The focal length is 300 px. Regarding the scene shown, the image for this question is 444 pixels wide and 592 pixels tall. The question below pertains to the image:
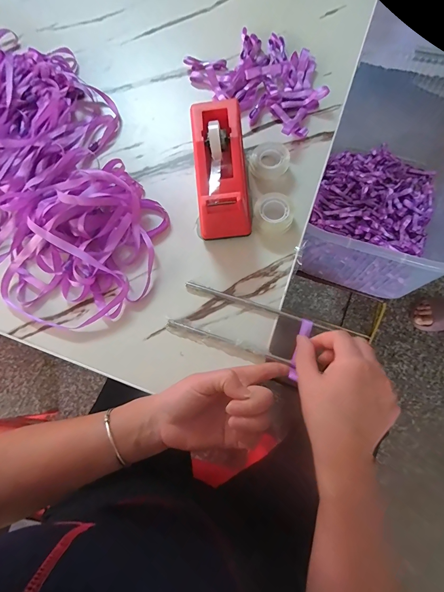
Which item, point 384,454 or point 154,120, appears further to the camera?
point 384,454

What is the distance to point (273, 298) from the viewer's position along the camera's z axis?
34.0cm

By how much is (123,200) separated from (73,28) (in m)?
0.422

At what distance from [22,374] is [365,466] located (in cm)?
121.9

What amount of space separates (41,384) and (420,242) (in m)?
1.272

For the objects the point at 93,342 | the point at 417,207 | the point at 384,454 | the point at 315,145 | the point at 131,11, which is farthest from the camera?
the point at 384,454

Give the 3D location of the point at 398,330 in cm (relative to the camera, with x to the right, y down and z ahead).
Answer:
(61.4, 12.0, 103.1)

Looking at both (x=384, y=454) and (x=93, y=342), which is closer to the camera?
(x=93, y=342)

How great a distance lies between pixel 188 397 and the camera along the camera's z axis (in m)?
0.267

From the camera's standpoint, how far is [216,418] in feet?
0.923

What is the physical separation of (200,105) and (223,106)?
27mm

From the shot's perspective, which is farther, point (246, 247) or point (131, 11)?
point (131, 11)

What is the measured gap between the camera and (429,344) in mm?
1013

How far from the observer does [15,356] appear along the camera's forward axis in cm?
112.0

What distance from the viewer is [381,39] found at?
4.245ft

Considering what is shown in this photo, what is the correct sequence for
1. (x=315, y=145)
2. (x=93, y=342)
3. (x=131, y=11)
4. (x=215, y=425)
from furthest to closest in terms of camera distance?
(x=131, y=11), (x=315, y=145), (x=93, y=342), (x=215, y=425)

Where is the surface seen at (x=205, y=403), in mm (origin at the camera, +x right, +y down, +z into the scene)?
(-16, 99, 274)

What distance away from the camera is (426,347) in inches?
39.72

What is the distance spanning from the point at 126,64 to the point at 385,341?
3.442 feet

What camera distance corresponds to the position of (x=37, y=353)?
1.103 m

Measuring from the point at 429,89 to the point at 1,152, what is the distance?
1.545 metres

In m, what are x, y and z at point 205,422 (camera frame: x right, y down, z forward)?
(-0.015, 0.119, 0.280)

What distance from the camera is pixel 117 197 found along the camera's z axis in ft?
1.189
